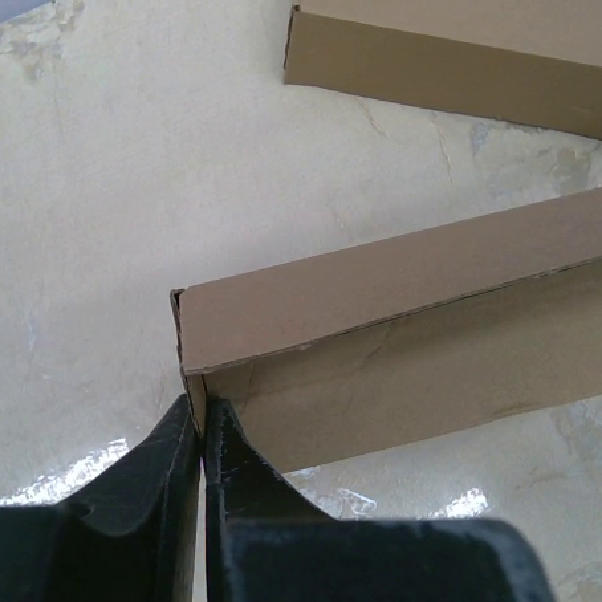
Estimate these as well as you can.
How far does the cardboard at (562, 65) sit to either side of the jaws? Right: 0.212 metres
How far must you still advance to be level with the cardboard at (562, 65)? 0.244 metres
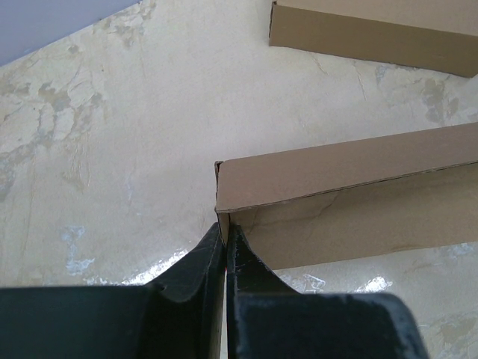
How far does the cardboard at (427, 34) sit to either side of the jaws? Right: 0.210 metres
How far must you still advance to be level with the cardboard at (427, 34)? 0.247 metres
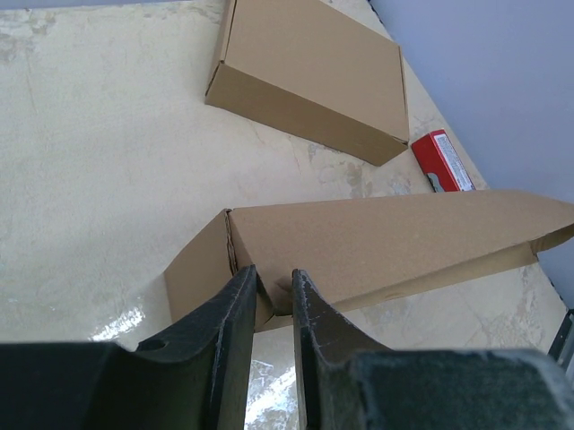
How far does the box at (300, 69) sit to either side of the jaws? Right: 0.019 metres
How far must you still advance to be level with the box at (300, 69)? 0.323 metres
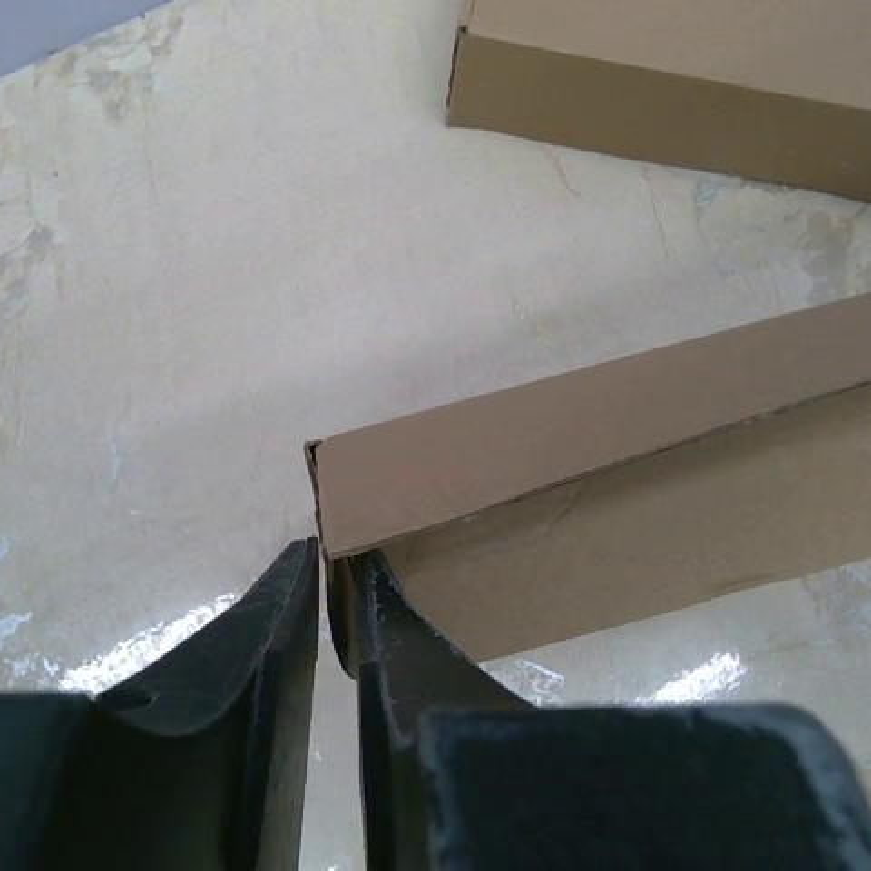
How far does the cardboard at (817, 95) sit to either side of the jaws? Right: 0.214 metres
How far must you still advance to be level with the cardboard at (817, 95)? 0.252 metres
